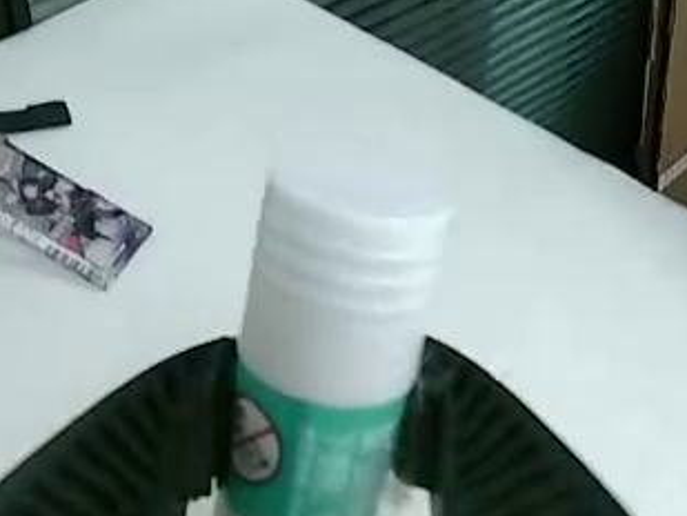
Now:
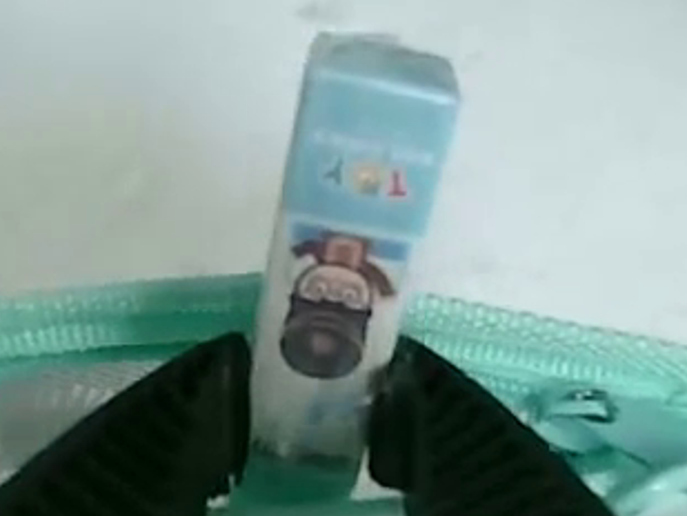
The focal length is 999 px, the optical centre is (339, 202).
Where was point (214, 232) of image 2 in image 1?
out of view
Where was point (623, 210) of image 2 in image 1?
[671, 507]
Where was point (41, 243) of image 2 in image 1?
out of view
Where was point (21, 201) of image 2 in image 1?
out of view
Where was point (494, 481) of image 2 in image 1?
on the gripper
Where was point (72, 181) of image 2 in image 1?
out of view
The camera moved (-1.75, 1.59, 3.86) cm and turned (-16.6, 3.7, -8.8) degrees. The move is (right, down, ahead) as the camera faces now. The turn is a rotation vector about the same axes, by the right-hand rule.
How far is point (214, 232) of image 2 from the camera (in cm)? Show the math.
Same point in image 1: out of view, so can't triangulate
Depth ≈ 37.8 cm
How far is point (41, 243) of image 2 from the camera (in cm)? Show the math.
Same point in image 1: out of view, so can't triangulate
Depth ≈ 36.6 cm
